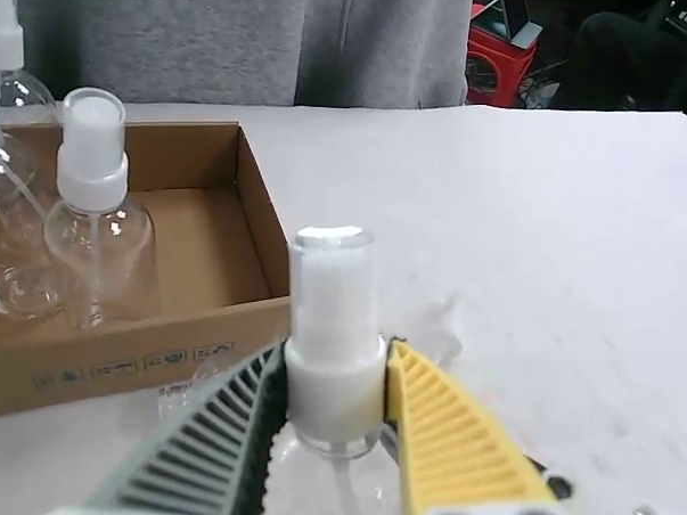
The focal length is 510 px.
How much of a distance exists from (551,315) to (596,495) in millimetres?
118

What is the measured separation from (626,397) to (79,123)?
0.321m

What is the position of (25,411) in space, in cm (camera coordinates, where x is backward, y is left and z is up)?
(-23.6, 14.6, -7.1)

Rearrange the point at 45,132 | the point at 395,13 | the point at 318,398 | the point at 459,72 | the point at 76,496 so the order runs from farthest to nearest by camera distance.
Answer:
1. the point at 459,72
2. the point at 395,13
3. the point at 45,132
4. the point at 76,496
5. the point at 318,398

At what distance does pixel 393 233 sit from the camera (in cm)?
37.2

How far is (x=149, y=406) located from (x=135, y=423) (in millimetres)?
10

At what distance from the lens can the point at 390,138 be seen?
45.8 centimetres

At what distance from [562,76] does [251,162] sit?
1.807m

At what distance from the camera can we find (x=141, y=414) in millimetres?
246

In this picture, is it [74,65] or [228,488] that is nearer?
[228,488]

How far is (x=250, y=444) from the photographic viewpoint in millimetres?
92

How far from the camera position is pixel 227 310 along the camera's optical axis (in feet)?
0.770

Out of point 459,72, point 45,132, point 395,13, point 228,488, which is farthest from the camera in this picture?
point 459,72

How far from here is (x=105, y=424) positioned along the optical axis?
24.0cm

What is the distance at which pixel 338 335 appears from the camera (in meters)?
0.109

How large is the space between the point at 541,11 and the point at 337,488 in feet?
7.629

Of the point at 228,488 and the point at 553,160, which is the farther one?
the point at 553,160

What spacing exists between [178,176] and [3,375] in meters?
0.171

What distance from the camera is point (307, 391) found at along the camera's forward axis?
0.370 ft

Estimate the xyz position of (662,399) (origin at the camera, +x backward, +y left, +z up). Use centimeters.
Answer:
(-31.7, -19.6, -8.7)

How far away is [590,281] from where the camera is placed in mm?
378

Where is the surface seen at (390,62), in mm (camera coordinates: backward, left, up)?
(-474, -43, 179)

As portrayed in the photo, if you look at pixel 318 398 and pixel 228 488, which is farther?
pixel 318 398
